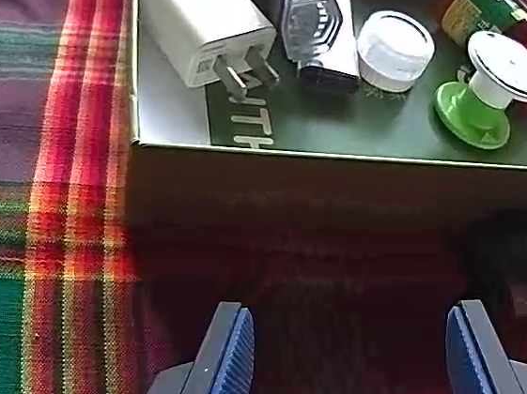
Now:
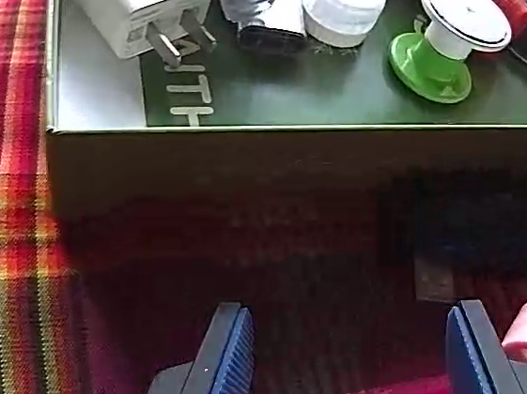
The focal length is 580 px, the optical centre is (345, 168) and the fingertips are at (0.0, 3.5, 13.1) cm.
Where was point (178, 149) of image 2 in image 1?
[241, 170]
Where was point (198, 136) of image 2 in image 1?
[261, 158]
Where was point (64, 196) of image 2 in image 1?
[136, 206]
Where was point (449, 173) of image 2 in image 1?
[488, 211]
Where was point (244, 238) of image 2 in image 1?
[301, 260]
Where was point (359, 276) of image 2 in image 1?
[405, 302]
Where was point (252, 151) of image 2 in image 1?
[308, 177]
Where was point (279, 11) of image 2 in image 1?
[336, 54]
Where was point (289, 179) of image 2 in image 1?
[342, 207]
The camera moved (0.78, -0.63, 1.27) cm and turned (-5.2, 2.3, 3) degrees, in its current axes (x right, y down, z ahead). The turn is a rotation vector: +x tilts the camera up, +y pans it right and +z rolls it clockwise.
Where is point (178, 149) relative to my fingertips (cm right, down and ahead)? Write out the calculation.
In image 1: (241, 170)
Lens distortion: too large to triangulate
Depth ≈ 11.9 cm
Right of the camera = (x - centre x) * depth / focal length = (178 - 345) * 11.9 / 580 = -3.4 cm
Down from the camera = (y - centre y) * depth / focal length = (149 - 168) * 11.9 / 580 = -0.4 cm
From the fingertips = (right, down, depth) - fingertips = (-3.4, -0.4, 11.9) - (0.0, 3.5, 13.1) = (-3.4, -3.9, -1.2) cm
Between the fingers? no
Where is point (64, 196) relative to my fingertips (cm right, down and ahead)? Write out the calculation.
In image 1: (136, 206)
Lens distortion: too large to triangulate
Depth ≈ 12.2 cm
Right of the camera ≈ -6.5 cm
Down from the camera ≈ 0.6 cm
From the fingertips = (right, down, depth) - fingertips = (-6.5, 0.6, 12.2) - (0.0, 3.5, 13.1) = (-6.5, -2.9, -0.9) cm
Between the fingers? no
